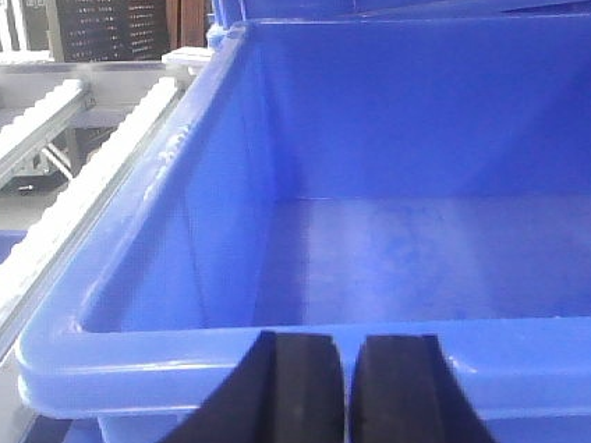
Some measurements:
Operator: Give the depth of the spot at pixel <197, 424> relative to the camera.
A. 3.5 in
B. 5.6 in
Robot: A
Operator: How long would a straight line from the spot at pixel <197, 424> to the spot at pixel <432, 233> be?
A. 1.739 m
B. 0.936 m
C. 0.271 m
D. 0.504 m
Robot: D
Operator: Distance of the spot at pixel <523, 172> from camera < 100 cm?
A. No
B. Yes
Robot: B
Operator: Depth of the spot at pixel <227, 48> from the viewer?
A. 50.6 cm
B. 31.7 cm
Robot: A
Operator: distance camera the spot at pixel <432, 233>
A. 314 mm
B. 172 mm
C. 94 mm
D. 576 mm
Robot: D
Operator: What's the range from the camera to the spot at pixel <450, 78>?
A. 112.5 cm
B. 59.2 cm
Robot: B
